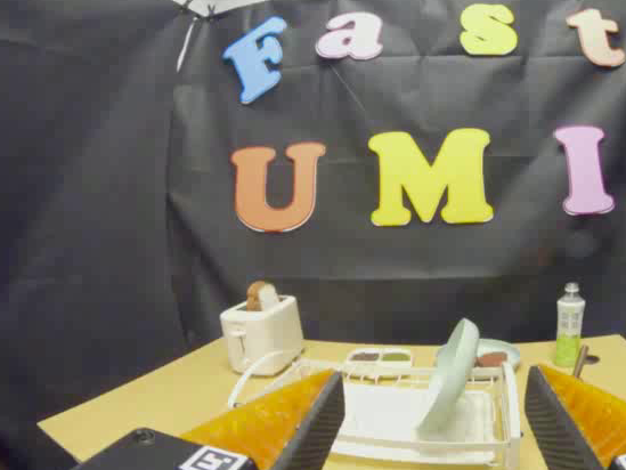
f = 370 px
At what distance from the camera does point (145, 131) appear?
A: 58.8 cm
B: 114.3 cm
B: 114.3 cm
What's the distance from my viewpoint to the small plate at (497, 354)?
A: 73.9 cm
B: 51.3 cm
A: 73.9 cm
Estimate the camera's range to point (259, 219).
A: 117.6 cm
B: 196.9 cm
A: 117.6 cm
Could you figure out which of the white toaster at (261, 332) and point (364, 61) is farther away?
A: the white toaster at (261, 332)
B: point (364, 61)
B: point (364, 61)
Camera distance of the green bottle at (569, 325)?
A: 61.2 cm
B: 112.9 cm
A: 61.2 cm
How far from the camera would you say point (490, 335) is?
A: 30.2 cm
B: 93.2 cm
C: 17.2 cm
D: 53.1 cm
B: 93.2 cm
